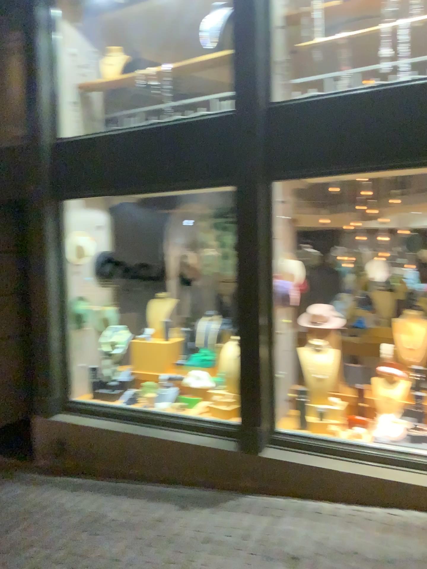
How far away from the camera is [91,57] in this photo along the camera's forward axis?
447cm

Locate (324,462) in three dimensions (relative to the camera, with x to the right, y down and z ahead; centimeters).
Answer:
(74, 121, 312)

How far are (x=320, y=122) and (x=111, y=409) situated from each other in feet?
9.34

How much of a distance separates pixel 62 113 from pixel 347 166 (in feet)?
8.36

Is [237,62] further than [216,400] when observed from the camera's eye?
No

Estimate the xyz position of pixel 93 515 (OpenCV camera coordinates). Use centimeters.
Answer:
(-80, 160, 319)

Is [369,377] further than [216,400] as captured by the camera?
No

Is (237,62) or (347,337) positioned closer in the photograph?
(237,62)

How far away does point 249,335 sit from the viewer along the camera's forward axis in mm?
3375

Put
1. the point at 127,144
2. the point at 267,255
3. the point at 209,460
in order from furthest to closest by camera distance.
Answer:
the point at 127,144
the point at 209,460
the point at 267,255

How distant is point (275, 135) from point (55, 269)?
88.3 inches

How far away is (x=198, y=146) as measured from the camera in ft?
11.7

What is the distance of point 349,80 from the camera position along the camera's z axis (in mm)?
4473

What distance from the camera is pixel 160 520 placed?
3.02m

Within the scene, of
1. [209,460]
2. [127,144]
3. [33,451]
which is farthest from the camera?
[33,451]

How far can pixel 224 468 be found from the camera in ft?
11.3

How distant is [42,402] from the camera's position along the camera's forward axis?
437 cm

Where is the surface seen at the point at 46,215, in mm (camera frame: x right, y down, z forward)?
(-1467, -555, 4191)

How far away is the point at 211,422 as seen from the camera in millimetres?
3658

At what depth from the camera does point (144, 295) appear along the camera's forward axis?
496cm

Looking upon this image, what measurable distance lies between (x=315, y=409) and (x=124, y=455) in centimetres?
161

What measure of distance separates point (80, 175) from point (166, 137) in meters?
0.92

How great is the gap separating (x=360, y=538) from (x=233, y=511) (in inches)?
31.7
